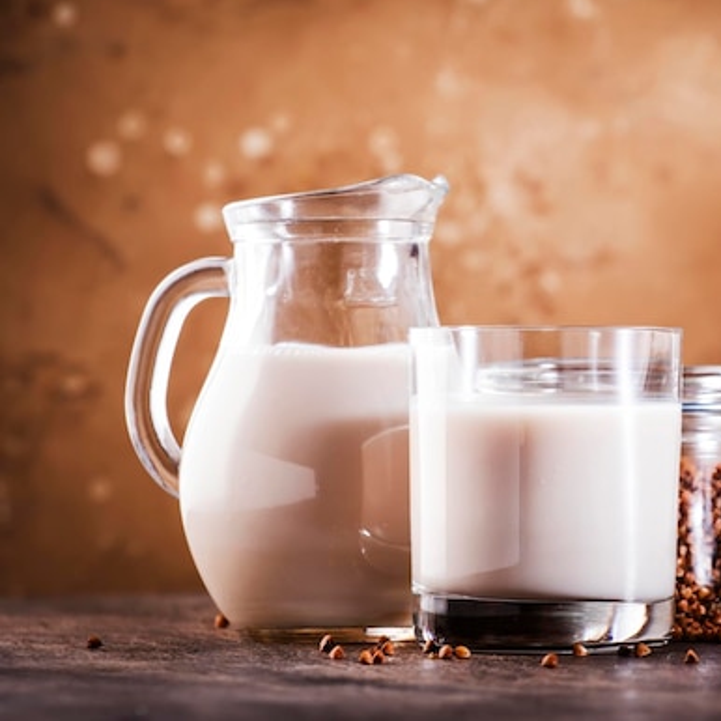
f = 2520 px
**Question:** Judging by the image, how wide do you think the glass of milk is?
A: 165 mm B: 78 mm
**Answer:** B

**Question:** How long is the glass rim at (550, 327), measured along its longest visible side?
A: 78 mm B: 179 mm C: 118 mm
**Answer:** A

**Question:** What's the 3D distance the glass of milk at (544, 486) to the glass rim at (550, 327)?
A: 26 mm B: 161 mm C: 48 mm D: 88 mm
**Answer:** C

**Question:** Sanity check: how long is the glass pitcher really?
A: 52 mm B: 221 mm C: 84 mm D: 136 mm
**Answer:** D

